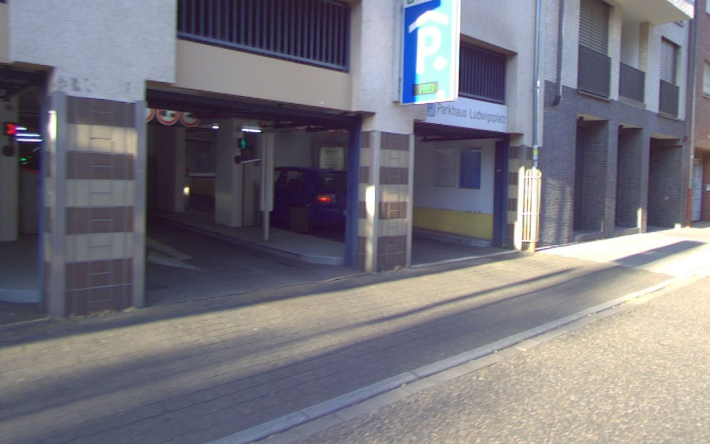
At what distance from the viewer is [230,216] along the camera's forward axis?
11.6 metres

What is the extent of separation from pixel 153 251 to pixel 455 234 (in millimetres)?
6011

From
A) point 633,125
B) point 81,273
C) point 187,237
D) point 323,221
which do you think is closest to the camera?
point 81,273

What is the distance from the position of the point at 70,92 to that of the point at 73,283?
173 centimetres

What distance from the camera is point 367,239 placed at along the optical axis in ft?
26.0

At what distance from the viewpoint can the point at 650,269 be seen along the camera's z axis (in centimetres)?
865

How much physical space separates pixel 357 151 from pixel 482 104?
2.94 meters

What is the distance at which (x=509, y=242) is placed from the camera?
10650 millimetres

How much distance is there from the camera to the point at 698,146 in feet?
60.3

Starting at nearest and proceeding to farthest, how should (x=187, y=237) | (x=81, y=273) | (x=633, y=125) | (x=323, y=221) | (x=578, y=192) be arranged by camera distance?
(x=81, y=273) → (x=187, y=237) → (x=323, y=221) → (x=578, y=192) → (x=633, y=125)

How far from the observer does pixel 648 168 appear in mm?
14281

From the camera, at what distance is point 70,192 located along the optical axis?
523 cm

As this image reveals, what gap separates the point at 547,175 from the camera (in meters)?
10.9

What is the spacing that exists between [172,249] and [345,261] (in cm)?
303

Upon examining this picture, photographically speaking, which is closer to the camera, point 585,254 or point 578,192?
point 585,254

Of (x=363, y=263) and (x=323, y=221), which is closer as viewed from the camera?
(x=363, y=263)

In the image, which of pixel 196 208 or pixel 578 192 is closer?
pixel 578 192

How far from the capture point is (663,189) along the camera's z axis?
17.1 metres

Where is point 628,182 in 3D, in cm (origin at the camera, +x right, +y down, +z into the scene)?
(777, -107, 1463)

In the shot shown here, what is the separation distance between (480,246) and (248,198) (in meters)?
5.03

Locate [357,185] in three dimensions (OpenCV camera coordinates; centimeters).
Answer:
(5, -53, 804)

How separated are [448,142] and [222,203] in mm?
5164

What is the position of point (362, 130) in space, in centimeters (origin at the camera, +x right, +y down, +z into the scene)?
(11, -131, 790)
